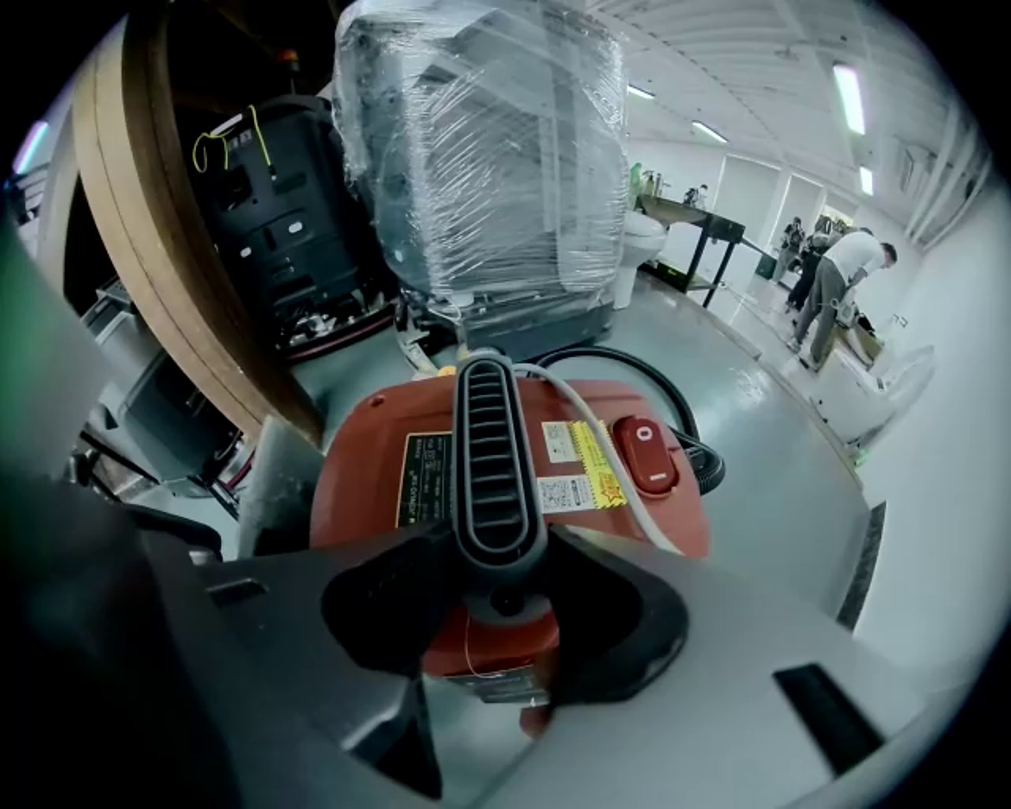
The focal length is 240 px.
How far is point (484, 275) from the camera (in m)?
0.518
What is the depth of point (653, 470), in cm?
12.4
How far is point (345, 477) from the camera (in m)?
0.119
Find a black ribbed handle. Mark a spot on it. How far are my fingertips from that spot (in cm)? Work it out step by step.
Where the fingertips would meet: at (492, 517), depth ≈ 10.7 cm
Black ribbed handle: at (498, 459), depth ≈ 9.6 cm
Forward = object depth - fingertip depth = 9.6 - 10.7 = -1.1 cm
Right of the fingertips ≈ 0.3 cm
Down from the fingertips ≈ -3.1 cm
Distance = √(forward² + right² + down²) = √((-1.1)² + 0.3² + (-3.1)²) = 3.3 cm
